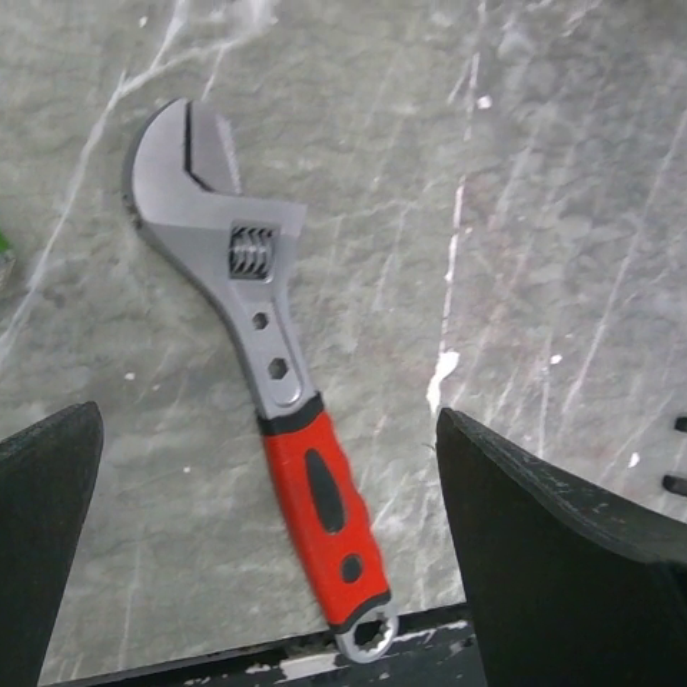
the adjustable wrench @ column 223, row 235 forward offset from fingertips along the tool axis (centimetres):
9.3
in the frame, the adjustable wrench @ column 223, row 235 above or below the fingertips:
above
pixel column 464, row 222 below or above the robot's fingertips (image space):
above
